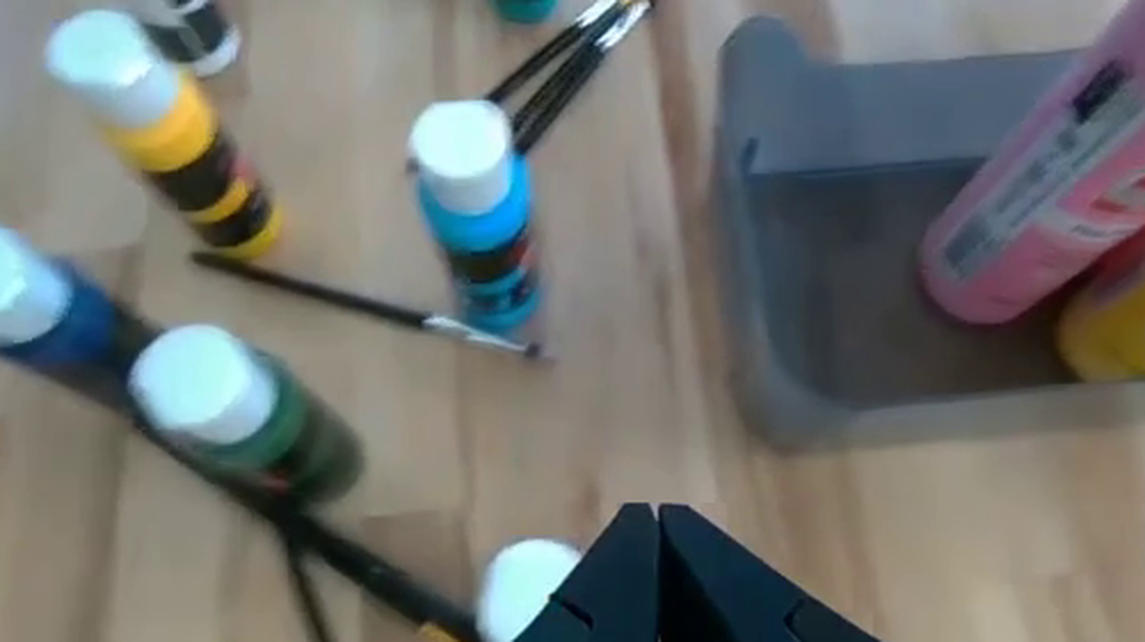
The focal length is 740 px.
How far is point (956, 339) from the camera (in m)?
0.295
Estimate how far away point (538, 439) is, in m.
0.282
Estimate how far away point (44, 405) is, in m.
0.283
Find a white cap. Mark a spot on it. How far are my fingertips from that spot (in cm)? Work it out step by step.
Where the fingertips would meet: at (667, 527), depth ≈ 10.9 cm
White cap: at (519, 590), depth ≈ 16.9 cm
Forward = object depth − fingertip depth = 16.9 − 10.9 = 6.0 cm
Right of the fingertips ≈ -2.8 cm
Down from the fingertips ≈ 2.5 cm
Distance = √(forward² + right² + down²) = √(6.0² + (-2.8)² + 2.5²) = 7.1 cm
